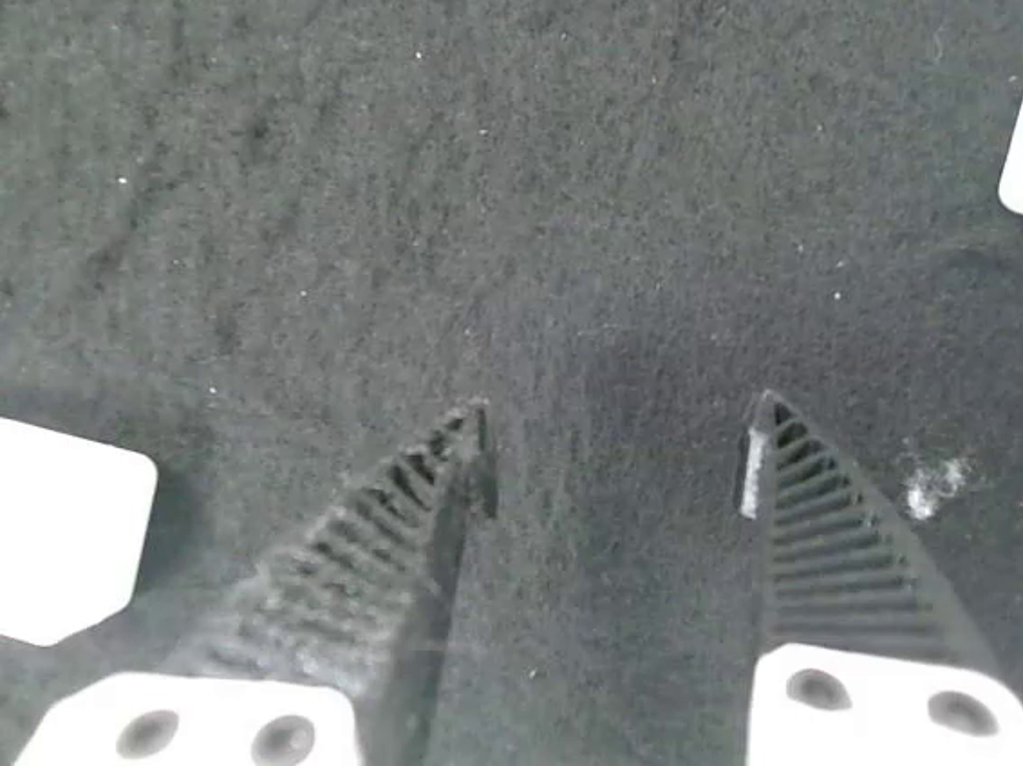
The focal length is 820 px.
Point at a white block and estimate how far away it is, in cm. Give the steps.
Location: (64, 532)
Endpoints: (79, 438), (79, 631)
Size in pixels = 631 - 438 = 193 px
Actual size ~ 3.5 cm
Distance = focal length * actual size / size in pixels = 820 * 3.5 / 193 = 14.9 cm
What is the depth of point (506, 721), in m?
0.15
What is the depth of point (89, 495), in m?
0.14
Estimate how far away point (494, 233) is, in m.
0.15
